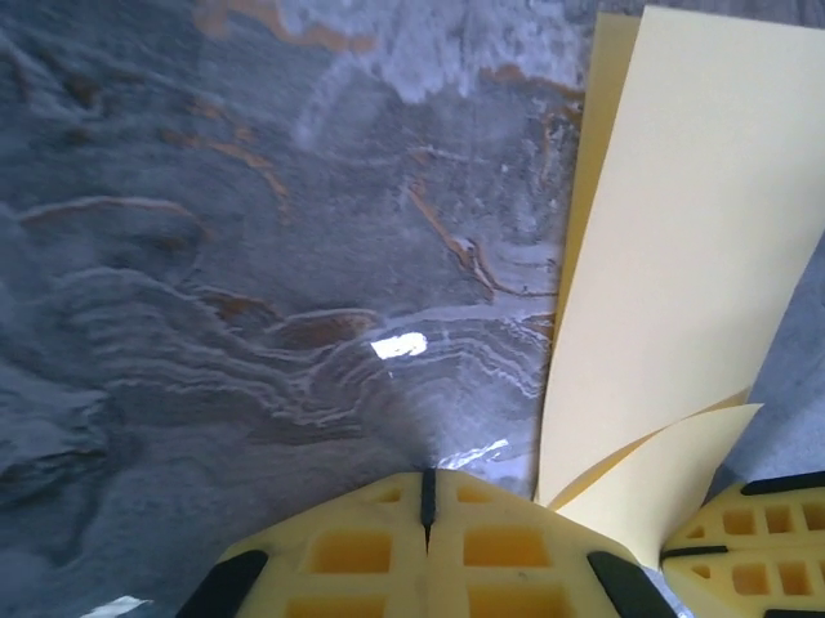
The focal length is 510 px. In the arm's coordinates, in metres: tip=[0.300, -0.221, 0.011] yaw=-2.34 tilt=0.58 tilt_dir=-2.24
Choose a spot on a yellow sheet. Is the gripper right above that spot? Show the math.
Yellow sheet: pixel (700, 206)
Spot straight below the gripper: (420, 493)
Offset right in the picture ≈ 0.072 m
Offset up in the picture ≈ 0.046 m
Picture right, in the arm's axes = (cos(yaw), sin(yaw)) = (cos(-2.34), sin(-2.34)) = (-0.696, -0.718)
Picture up, in the arm's axes = (-sin(yaw), cos(yaw)) = (0.718, -0.696)
Move = offset right · picture right + offset up · picture up = 0.072 · (-0.696, -0.718) + 0.046 · (0.718, -0.696) = (-0.017, -0.084) m
Target = tip + move = (0.300, -0.221) + (-0.017, -0.084) = (0.283, -0.305) m
Length of the move = √((-0.017)² + (-0.084)²) = 0.086 m
Lined up (within 0.02 m)? 0.086 ≥ 0.02, so no
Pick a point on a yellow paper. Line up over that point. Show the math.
Yellow paper: pixel (654, 489)
Spot straight below the gripper: (420, 493)
Offset right in the picture ≈ 0.087 m
Offset up in the picture ≈ -0.044 m
Picture right, in the arm's axes = (cos(yaw), sin(yaw)) = (cos(-2.34), sin(-2.34)) = (-0.696, -0.718)
Picture up, in the arm's axes = (-sin(yaw), cos(yaw)) = (0.718, -0.696)
Move = offset right · picture right + offset up · picture up = 0.087 · (-0.696, -0.718) + (-0.044) · (0.718, -0.696) = (-0.092, -0.032) m
Target = tip + move = (0.300, -0.221) + (-0.092, -0.032) = (0.208, -0.253) m
Length of the move = √((-0.092)² + (-0.032)²) = 0.097 m
Lined up before moving (within 0.02 m)? 0.097 ≥ 0.02, so no
